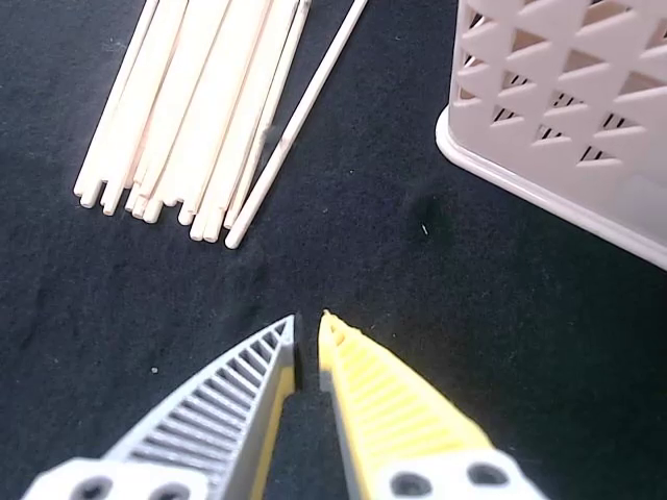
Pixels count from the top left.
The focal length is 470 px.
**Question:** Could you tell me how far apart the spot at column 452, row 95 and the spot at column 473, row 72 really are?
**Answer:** 0.017 m

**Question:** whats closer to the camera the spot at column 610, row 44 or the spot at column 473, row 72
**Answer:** The spot at column 610, row 44

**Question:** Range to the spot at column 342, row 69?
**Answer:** 0.217 m

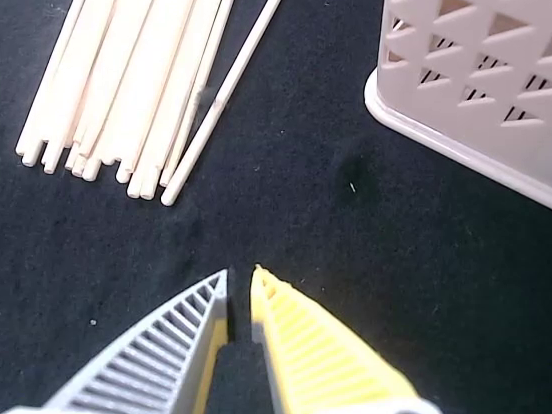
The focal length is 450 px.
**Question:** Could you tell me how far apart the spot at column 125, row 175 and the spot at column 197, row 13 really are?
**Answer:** 0.091 m

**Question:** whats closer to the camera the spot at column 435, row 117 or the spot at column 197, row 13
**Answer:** The spot at column 435, row 117

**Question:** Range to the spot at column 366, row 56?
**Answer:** 0.205 m

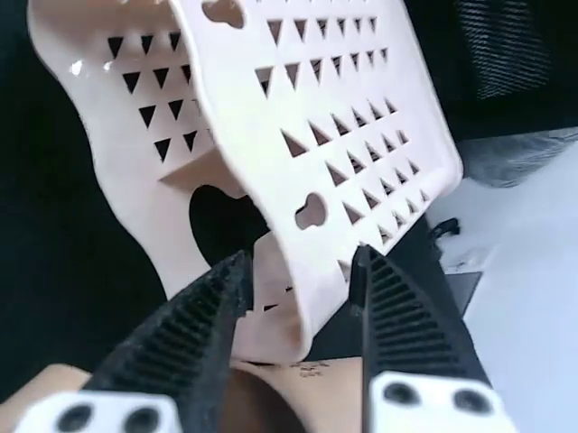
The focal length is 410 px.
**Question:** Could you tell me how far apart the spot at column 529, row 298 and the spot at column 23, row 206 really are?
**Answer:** 1.075 m

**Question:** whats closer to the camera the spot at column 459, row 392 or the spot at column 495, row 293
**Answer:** The spot at column 459, row 392

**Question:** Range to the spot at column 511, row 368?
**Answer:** 0.830 m

